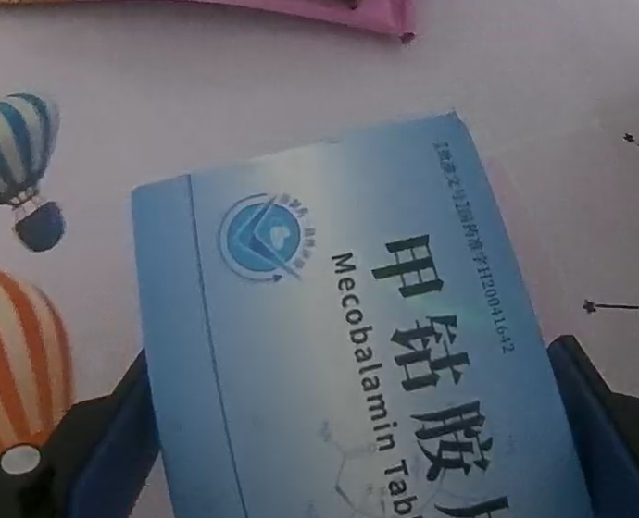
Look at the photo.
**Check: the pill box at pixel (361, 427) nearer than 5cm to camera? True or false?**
False.

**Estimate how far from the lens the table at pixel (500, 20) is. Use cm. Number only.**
18.9

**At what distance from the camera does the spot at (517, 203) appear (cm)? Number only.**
15.6

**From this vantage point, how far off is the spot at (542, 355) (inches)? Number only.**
3.6

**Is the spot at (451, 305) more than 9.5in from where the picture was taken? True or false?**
False.

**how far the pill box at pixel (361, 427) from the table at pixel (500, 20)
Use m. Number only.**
0.162

